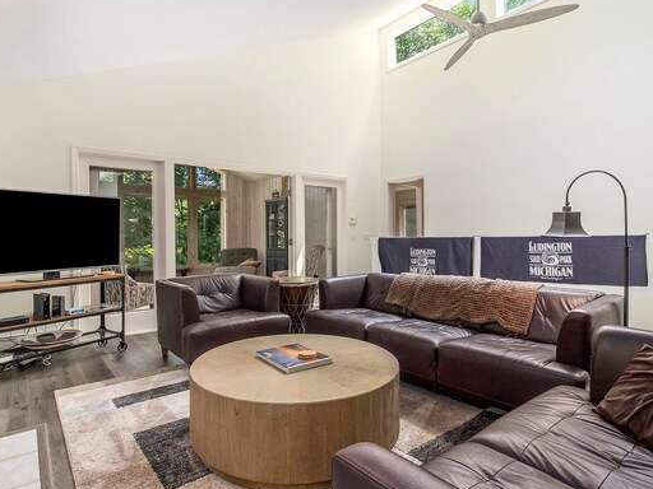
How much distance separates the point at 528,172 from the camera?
5.10 metres

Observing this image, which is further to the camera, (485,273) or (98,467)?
(485,273)

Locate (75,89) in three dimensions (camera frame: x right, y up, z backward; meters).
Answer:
(-2.58, 1.59, -3.97)

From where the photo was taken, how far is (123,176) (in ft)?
14.5

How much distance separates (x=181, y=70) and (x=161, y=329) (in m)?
3.11

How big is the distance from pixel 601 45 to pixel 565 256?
2.40 m

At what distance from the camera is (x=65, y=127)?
3.92 metres

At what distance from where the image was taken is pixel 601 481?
47.2 inches

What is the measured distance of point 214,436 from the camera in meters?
1.71

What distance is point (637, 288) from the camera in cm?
378

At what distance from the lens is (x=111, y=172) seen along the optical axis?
4.35 meters

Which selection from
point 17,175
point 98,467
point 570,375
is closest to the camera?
point 98,467

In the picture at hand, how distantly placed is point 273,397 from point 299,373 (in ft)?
1.06

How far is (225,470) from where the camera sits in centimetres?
169

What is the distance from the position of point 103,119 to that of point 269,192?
3.10 metres

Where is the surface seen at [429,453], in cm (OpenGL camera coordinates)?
(51, -104, -196)

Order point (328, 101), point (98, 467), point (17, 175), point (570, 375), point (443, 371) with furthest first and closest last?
point (328, 101) → point (17, 175) → point (443, 371) → point (570, 375) → point (98, 467)

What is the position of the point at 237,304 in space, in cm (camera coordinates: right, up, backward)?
(-90, -62, -392)

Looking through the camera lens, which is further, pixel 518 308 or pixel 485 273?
pixel 485 273

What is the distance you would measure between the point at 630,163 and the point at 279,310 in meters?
4.01

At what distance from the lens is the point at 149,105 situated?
175 inches

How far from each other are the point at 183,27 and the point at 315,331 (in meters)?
2.89

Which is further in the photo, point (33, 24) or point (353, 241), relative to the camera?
point (353, 241)
